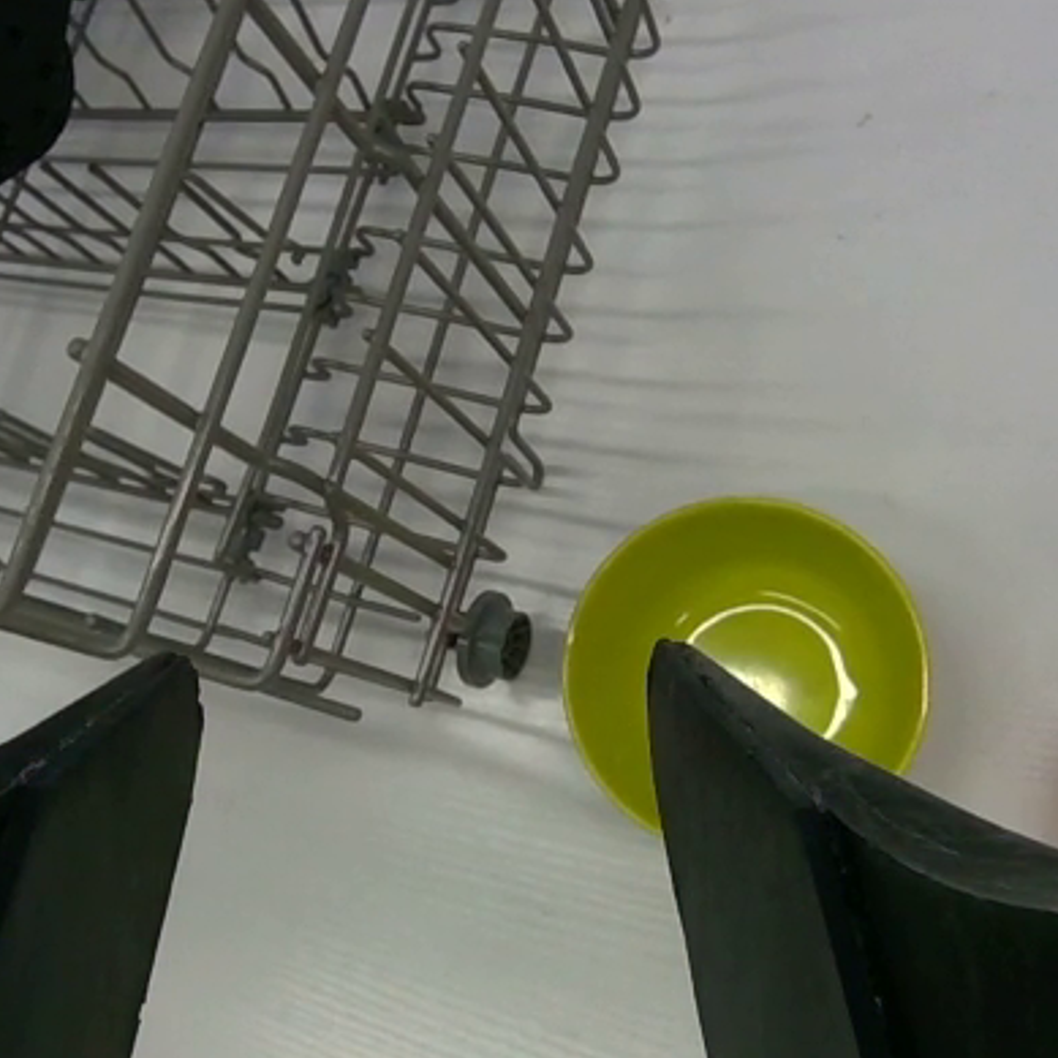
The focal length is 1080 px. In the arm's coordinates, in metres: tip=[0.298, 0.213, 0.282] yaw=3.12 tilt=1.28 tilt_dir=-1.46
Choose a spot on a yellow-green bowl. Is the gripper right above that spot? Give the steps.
Yellow-green bowl: pixel (760, 580)
Where the gripper would land: (761, 832)
Gap right in the image: about 0.013 m
Gap up in the image: about 0.081 m
Image right, in the arm's axes = (cos(yaw), sin(yaw)) = (cos(3.12), sin(3.12)) = (-1.000, 0.022)
Image up, in the arm's axes = (-sin(yaw), cos(yaw)) = (-0.022, -1.000)
Move = gap right * image right + gap up * image up = 0.013 * (-1.000, 0.022) + 0.081 * (-0.022, -1.000) = (-0.015, -0.081) m
Goal = tip + move = (0.298, 0.213) + (-0.015, -0.081) = (0.283, 0.132) m
Distance to move = sqrt((-0.015)^2 + (-0.081)^2) = 0.082 m
Lined up (within 0.02 m)? 0.082 >= 0.02, so no
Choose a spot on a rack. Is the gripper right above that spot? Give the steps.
Rack: pixel (191, 363)
Where the gripper would land: (761, 832)
Gap right in the image: about -0.233 m
Gap up in the image: about 0.225 m
Image right, in the arm's axes = (cos(yaw), sin(yaw)) = (cos(3.12), sin(3.12)) = (-1.000, 0.022)
Image up, in the arm's axes = (-sin(yaw), cos(yaw)) = (-0.022, -1.000)
Move = gap right * image right + gap up * image up = -0.233 * (-1.000, 0.022) + 0.225 * (-0.022, -1.000) = (0.228, -0.230) m
Goal = tip + move = (0.298, 0.213) + (0.228, -0.230) = (0.526, -0.017) m
Distance to move = sqrt(0.228^2 + (-0.230)^2) = 0.324 m
Lined up (within 0.02 m)? 0.324 >= 0.02, so no
